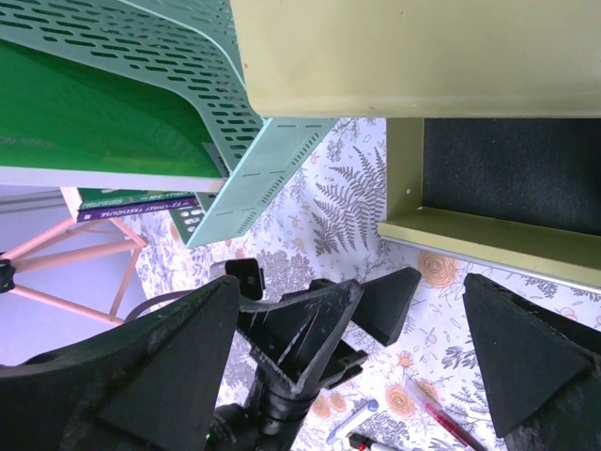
Operator: Quick one: lateral offset from the jaws to the marker seen at (362, 415) in centimetres? Format: JSON Count right as positive.
Robot: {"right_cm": 1.1}
Operator: If the end effector travels 9 cm straight along where it's pointed, does it stop short of the pen seen at (430, 406)? Format: JSON
Robot: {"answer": false}
Operator: Which way should the end effector shift to line up with the pen seen at (430, 406), left or right? Format: JSON
Robot: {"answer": "right"}
